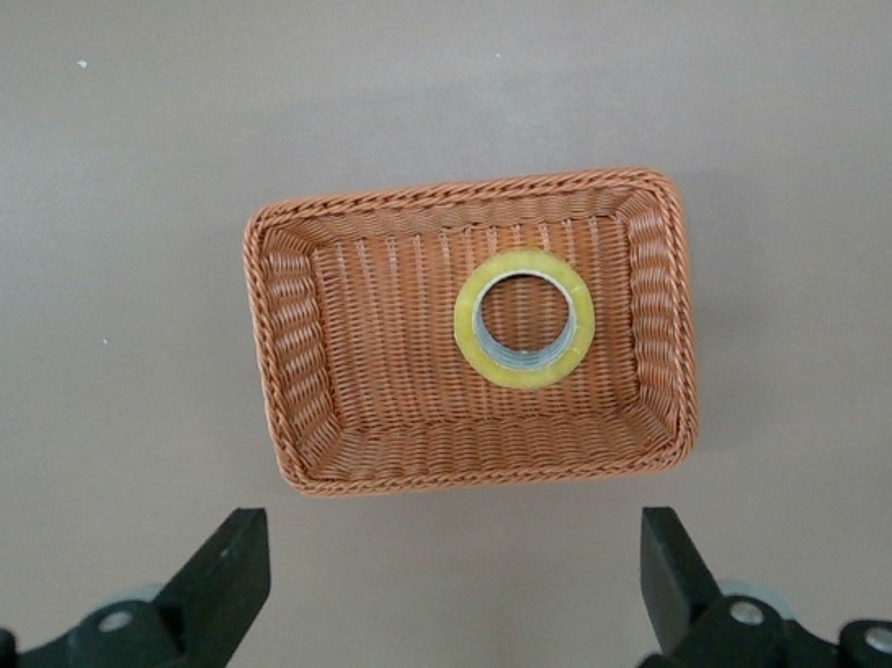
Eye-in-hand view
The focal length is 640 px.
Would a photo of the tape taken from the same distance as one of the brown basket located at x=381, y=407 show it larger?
no
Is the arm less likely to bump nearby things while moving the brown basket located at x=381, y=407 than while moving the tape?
no
